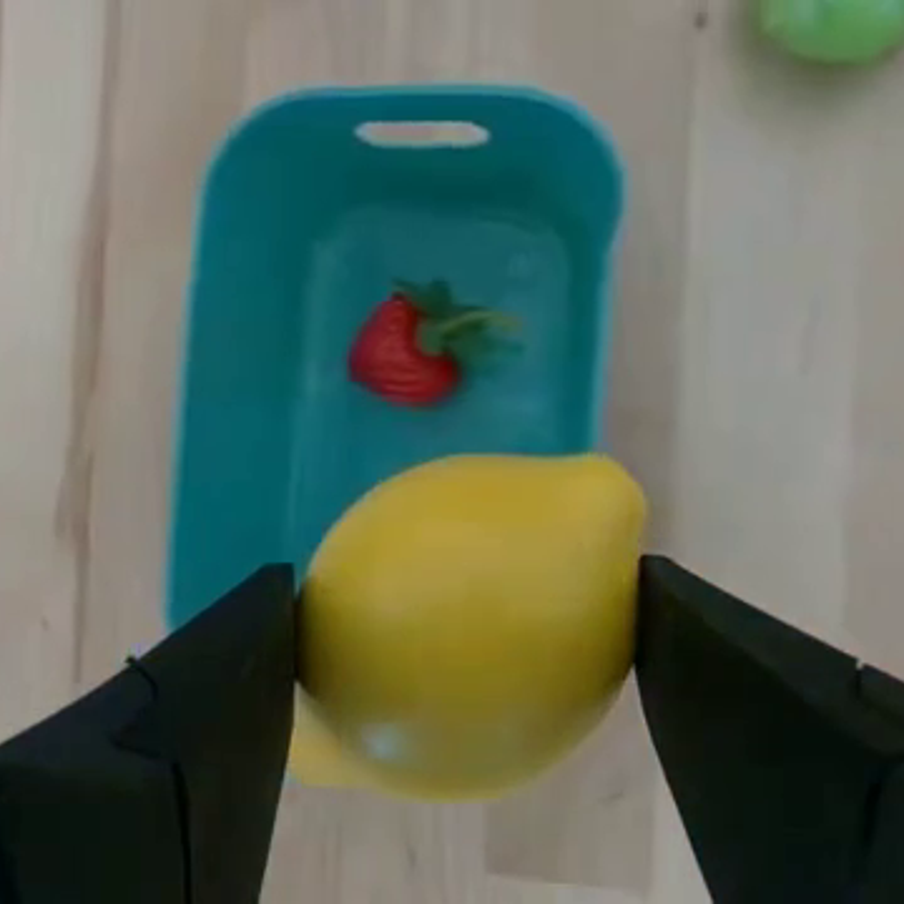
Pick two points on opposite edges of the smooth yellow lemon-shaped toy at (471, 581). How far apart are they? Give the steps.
Actual size ~ 4.2 cm
Edges: (455, 799), (481, 456)
Apparent size = sqrt((481 - 455)**2 + (799 - 456)**2) = 344 px
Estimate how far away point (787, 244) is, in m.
0.230
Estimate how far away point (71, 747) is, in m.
0.059
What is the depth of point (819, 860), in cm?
6.6
